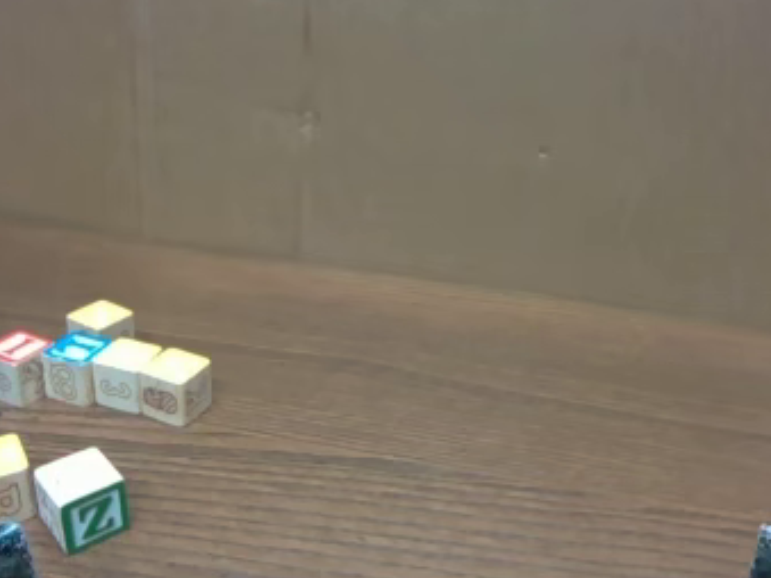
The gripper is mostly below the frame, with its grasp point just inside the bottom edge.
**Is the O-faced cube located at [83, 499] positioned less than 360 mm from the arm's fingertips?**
Yes.

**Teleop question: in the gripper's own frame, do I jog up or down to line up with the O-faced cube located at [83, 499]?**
Down.

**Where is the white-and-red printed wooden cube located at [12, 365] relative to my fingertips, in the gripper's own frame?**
213 mm left, then 137 mm down, then 287 mm forward.

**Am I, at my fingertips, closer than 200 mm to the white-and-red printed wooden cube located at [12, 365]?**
No.

